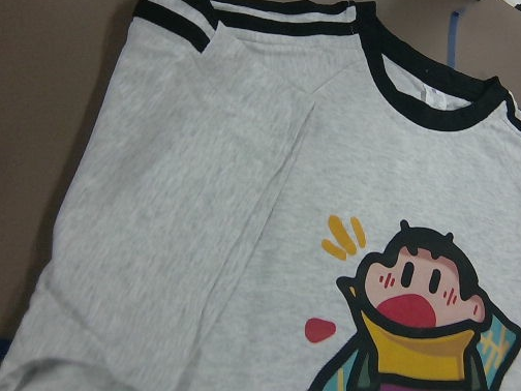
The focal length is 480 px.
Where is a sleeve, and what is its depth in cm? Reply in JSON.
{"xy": [190, 152], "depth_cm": 30.1}
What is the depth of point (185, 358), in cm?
26.7
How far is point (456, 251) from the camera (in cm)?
40.1
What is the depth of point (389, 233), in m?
0.368
